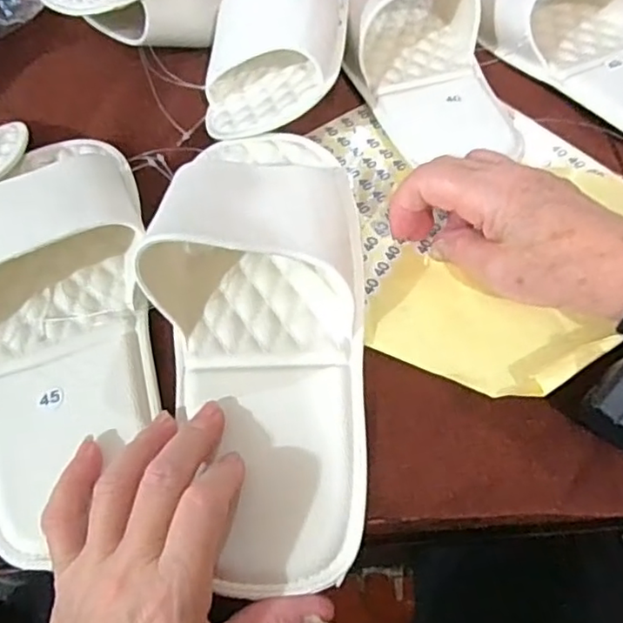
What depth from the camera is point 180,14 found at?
433mm

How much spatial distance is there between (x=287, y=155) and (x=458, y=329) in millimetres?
156

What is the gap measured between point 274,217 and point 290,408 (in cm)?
9.7

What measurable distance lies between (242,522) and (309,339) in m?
0.097

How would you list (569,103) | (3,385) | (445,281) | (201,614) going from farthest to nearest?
(569,103)
(445,281)
(3,385)
(201,614)

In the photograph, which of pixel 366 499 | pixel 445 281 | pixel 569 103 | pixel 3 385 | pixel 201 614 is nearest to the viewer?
pixel 201 614

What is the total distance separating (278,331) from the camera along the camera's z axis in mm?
322

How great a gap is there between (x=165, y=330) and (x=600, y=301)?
21.7 centimetres

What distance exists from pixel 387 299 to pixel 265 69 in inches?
8.09

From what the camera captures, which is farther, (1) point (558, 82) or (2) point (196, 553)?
(1) point (558, 82)

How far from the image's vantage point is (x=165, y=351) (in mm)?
325

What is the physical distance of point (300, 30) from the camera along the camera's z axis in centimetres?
39.2

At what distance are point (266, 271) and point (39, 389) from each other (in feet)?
0.444

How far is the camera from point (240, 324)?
0.326 meters

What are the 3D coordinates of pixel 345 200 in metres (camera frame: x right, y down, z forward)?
(0.020, -0.065, 0.359)

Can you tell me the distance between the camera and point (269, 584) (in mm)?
257

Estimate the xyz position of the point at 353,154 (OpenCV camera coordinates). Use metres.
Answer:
(0.028, -0.104, 0.410)

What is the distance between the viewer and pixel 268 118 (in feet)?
1.288

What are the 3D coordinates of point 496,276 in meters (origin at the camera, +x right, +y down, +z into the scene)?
(0.091, -0.017, 0.308)

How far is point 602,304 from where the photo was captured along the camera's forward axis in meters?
0.284

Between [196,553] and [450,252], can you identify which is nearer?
[196,553]

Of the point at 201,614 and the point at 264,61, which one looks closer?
the point at 201,614

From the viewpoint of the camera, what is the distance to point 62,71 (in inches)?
18.77
